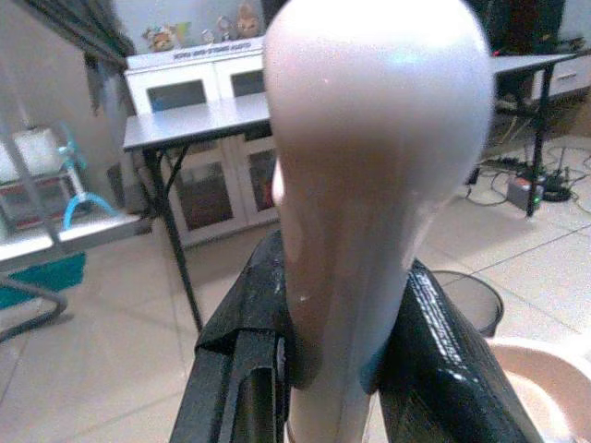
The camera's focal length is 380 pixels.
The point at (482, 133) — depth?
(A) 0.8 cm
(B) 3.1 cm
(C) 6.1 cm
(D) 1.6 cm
C
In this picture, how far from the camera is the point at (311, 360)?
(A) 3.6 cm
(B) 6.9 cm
B
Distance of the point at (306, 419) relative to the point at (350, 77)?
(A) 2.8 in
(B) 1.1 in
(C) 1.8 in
A
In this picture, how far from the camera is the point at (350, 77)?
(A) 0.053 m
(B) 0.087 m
A
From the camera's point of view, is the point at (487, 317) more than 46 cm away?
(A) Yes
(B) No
A
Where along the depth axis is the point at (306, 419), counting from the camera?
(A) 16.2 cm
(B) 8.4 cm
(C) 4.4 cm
B
